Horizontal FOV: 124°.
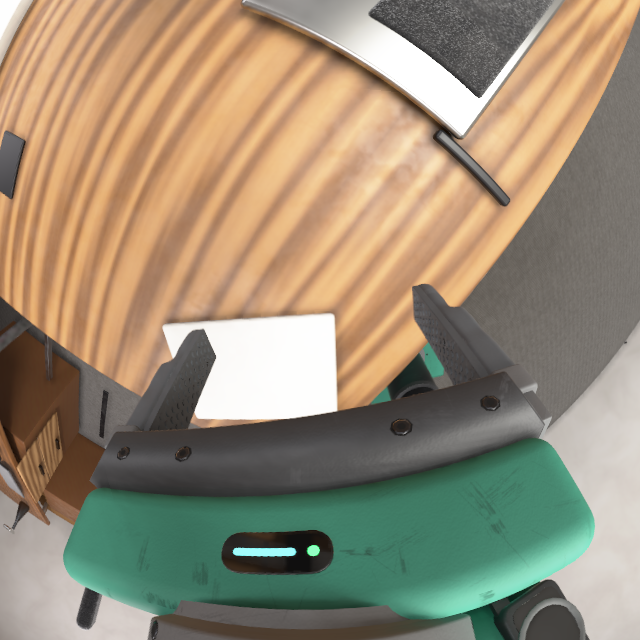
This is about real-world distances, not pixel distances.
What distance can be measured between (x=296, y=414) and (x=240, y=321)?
194 mm

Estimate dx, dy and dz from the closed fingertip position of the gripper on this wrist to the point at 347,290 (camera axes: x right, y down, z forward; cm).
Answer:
(4.3, -4.2, 24.3)

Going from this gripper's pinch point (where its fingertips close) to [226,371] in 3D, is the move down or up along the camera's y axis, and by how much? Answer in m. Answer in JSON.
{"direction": "down", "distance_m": 0.078}

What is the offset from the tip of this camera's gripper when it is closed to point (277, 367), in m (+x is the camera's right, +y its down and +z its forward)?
(-0.058, 0.070, 0.286)

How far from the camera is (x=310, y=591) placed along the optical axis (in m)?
0.031

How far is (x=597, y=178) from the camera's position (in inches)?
36.31

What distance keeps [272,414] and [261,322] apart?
0.180 m

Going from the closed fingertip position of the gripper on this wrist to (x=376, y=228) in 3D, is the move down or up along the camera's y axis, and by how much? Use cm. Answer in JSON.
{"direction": "up", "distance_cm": 11.7}

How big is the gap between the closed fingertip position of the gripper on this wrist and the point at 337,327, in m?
0.272

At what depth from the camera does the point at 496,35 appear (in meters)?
0.197

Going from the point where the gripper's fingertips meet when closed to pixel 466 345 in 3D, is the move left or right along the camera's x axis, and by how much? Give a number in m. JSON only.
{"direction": "right", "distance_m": 0.057}

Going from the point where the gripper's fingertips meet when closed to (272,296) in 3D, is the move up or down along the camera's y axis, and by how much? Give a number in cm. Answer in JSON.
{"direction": "up", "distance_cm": 3.4}

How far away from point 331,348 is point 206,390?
0.223m

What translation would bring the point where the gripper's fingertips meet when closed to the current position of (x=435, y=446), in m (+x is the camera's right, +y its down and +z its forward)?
(0.028, 0.022, -0.102)

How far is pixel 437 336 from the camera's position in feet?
0.384

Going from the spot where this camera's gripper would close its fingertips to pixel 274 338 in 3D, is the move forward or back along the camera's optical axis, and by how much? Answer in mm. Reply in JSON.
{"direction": "forward", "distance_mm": 262}

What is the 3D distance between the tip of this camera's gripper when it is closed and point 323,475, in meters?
0.106

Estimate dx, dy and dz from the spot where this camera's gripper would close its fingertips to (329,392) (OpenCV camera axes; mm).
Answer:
(21, 115, 313)

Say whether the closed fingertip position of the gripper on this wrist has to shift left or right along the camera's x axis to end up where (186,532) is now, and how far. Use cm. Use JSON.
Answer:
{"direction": "left", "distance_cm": 1.9}

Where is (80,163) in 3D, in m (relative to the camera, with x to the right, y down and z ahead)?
(-0.345, -0.226, 0.285)
